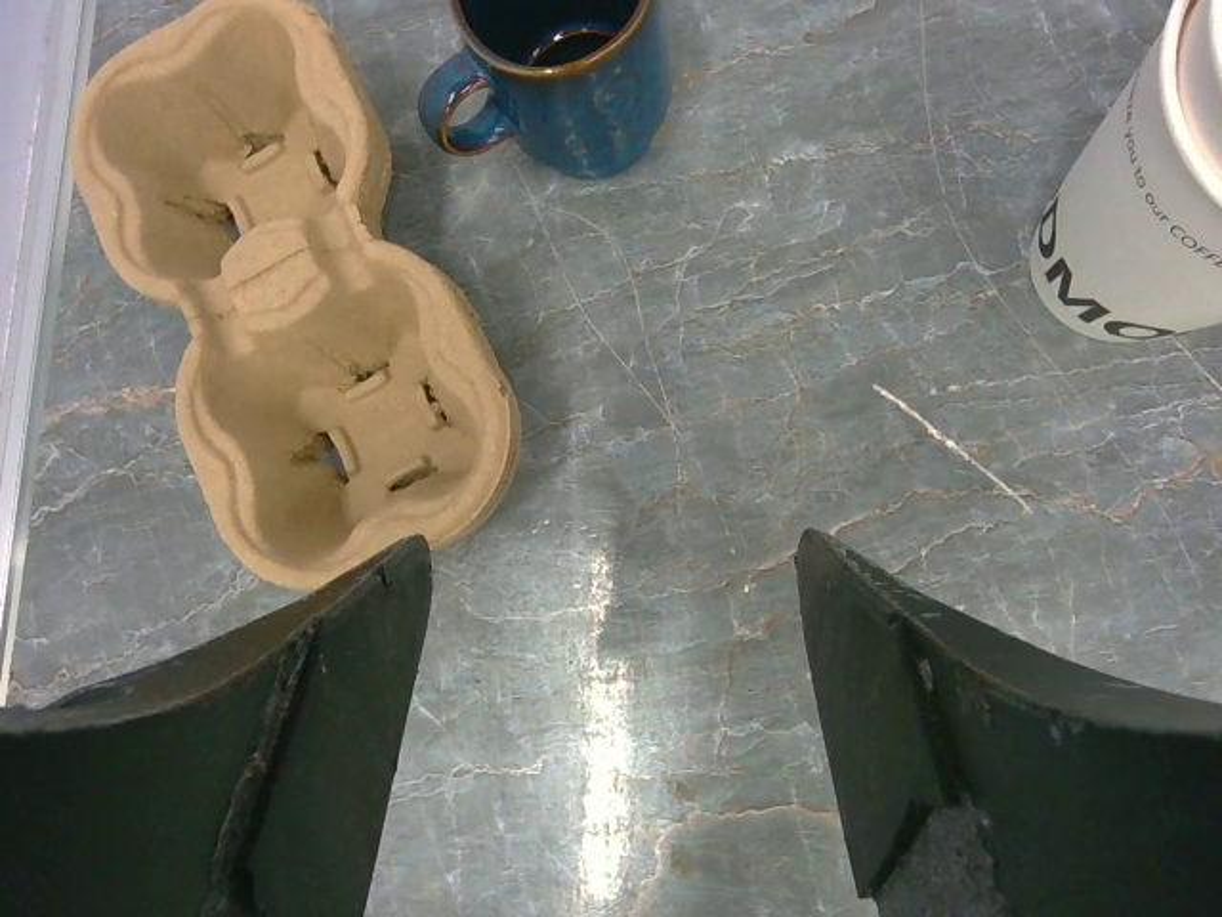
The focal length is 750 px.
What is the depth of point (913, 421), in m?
0.270
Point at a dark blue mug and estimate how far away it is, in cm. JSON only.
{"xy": [575, 75], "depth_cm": 22.1}
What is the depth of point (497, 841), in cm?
27.4
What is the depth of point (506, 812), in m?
0.275
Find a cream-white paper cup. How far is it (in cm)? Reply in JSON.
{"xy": [1127, 247], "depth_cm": 20.0}
